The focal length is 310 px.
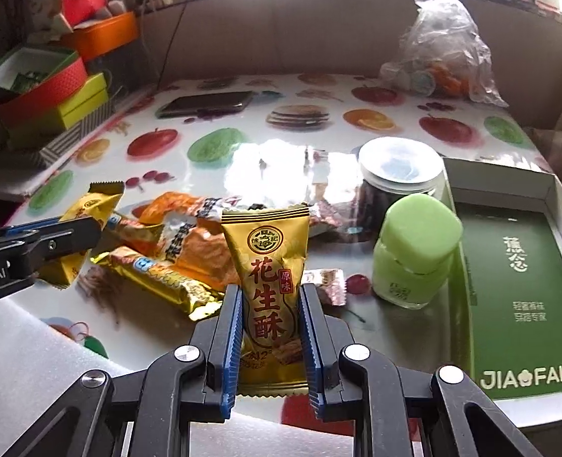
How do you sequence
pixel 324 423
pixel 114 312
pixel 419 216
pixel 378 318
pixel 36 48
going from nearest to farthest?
1. pixel 324 423
2. pixel 419 216
3. pixel 378 318
4. pixel 114 312
5. pixel 36 48

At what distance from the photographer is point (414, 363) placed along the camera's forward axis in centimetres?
17.6

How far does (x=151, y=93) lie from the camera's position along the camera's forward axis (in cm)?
62.5

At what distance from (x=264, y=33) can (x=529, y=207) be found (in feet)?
2.002

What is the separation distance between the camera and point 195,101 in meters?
0.522

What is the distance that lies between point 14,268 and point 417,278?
0.672 feet

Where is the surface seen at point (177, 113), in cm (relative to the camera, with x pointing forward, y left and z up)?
(50.4, 18.3, 20.3)

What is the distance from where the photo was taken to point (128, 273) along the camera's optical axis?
23.1 cm

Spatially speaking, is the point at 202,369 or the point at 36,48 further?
the point at 36,48

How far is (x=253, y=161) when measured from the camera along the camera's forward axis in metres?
0.362

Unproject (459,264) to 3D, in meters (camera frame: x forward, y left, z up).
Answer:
(0.190, -0.124, -0.026)

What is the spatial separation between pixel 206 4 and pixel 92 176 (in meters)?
0.485

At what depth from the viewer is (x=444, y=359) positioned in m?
0.174

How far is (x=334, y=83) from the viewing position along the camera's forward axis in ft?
1.769

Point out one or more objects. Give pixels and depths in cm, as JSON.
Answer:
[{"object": "phone", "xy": [207, 103], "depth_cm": 50.7}, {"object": "pale green jar", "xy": [414, 252], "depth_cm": 16.8}, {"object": "plastic bag", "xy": [440, 51], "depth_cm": 40.7}, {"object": "white lid", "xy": [398, 177], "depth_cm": 21.8}, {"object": "open green-and-white box", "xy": [525, 273], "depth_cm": 20.2}]

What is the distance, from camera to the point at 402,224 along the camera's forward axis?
0.177 meters

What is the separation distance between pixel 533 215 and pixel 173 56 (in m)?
0.778

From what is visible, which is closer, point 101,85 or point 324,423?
point 324,423
